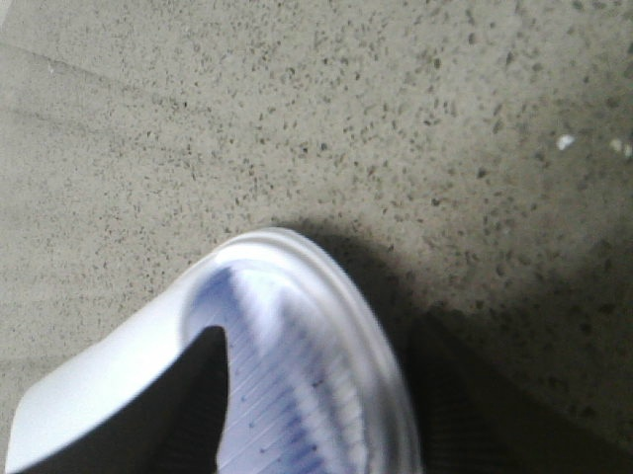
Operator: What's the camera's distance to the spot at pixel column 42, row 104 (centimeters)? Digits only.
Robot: 34.2
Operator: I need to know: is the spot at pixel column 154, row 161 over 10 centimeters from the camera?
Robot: Yep.
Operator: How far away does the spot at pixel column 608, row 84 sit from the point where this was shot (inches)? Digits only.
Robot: 4.1
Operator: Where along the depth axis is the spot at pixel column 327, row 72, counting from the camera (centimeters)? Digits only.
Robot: 16.1
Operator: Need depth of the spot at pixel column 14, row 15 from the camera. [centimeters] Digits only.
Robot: 40.7
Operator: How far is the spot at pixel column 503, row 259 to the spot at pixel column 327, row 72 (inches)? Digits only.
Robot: 3.3
